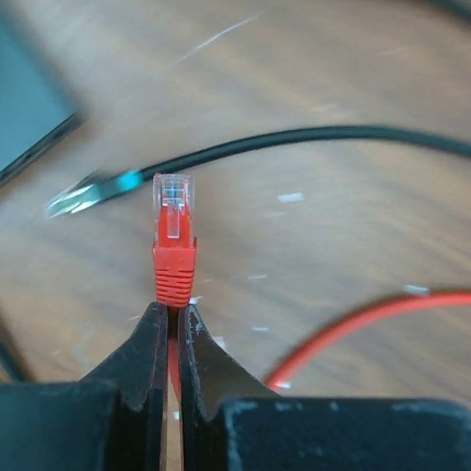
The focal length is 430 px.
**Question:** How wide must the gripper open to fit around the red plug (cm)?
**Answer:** 1.2

